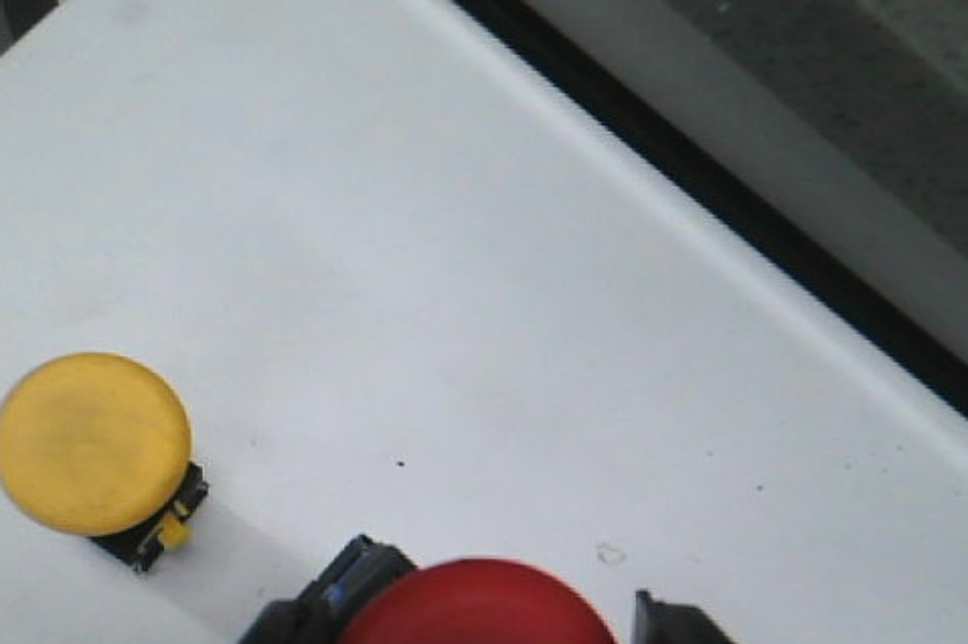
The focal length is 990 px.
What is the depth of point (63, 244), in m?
0.289
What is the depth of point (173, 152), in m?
0.302
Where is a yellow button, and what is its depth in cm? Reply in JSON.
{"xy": [92, 444], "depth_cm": 20.5}
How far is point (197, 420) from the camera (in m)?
0.287
